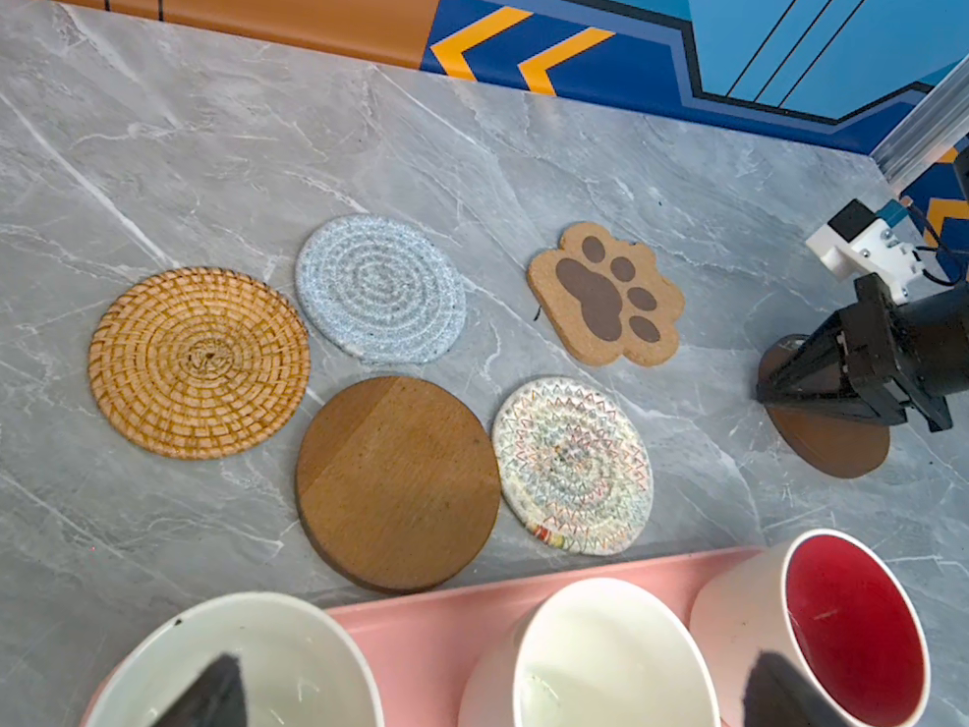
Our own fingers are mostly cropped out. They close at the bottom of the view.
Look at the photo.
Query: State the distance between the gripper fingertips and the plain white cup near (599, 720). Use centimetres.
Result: 23.3 cm
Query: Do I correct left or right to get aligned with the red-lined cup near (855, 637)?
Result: Right
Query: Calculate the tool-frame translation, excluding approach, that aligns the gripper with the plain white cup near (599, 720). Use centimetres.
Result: Right by 4.7 cm, then down by 19.2 cm
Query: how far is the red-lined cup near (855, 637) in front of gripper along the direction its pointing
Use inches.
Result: 7.0 in
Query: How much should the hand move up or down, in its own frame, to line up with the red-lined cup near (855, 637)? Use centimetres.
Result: Down by 21.0 cm
